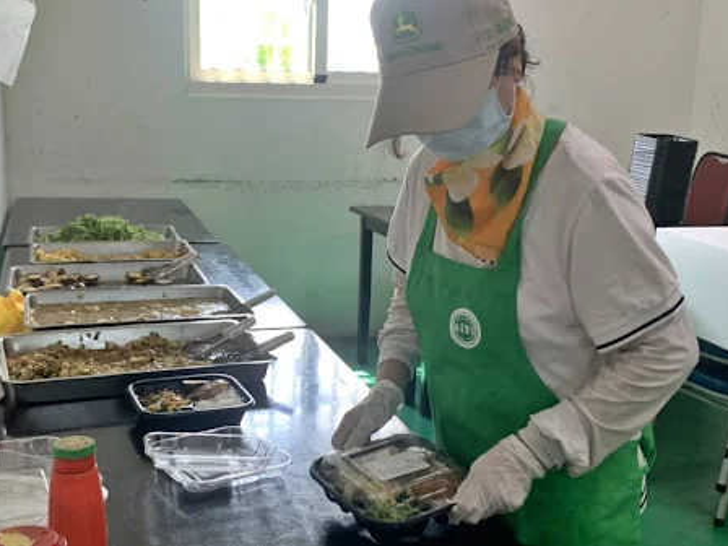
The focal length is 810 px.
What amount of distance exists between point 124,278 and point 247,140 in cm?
166

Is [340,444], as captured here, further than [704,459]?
No

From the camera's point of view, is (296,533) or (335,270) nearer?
(296,533)

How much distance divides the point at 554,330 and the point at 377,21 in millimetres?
540

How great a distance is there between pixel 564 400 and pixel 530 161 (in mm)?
359

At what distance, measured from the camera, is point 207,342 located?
178cm

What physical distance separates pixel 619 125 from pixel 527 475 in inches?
141

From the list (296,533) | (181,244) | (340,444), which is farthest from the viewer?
(181,244)

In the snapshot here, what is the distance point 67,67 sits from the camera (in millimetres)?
3503

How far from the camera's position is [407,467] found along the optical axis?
4.00ft

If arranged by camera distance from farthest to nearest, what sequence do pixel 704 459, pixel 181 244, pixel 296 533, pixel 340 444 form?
pixel 704 459
pixel 181 244
pixel 340 444
pixel 296 533

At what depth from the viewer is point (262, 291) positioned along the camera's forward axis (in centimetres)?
226

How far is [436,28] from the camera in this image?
3.84 ft

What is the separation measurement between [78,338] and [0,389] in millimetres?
289

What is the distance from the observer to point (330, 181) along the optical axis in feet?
13.3

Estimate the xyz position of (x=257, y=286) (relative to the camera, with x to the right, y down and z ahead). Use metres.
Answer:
(-0.31, 0.04, 2.31)

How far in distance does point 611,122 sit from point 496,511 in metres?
3.60

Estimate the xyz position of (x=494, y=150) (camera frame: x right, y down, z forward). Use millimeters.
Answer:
(203, -191, 1264)

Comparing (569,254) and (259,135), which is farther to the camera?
(259,135)

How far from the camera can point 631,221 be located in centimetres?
115

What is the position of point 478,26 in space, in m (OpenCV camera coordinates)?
(0.16, -0.35, 1.17)

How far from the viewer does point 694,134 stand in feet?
14.6

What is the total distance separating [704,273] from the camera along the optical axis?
2678 millimetres
